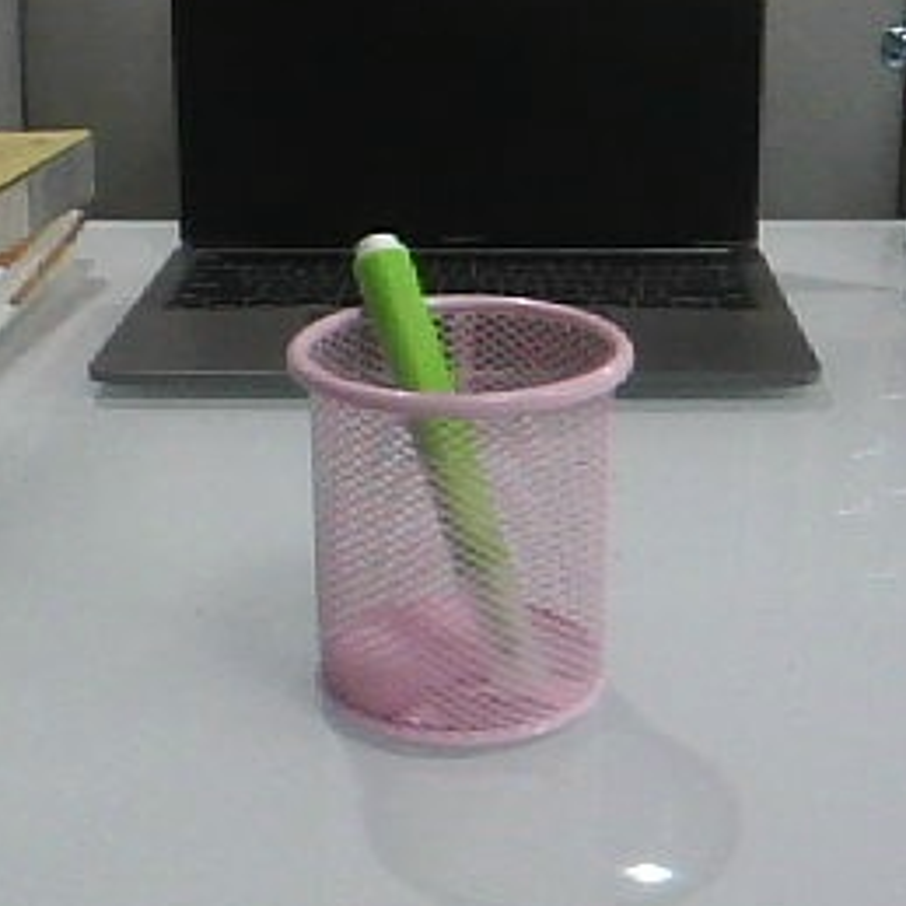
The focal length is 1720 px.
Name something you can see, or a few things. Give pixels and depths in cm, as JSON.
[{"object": "green highlighter pen", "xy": [407, 316], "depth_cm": 46.8}, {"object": "grey open laptop", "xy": [526, 61], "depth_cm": 87.2}, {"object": "pink mesh pen holder", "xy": [463, 446], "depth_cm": 41.9}]
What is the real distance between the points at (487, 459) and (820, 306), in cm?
45.5
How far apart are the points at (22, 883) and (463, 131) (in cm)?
57.3
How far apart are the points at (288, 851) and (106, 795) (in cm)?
5.4
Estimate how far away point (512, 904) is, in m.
0.398
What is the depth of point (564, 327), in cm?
47.6
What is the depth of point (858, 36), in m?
1.137
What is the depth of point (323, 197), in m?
0.892
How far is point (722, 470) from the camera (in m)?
0.642
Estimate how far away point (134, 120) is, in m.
1.238
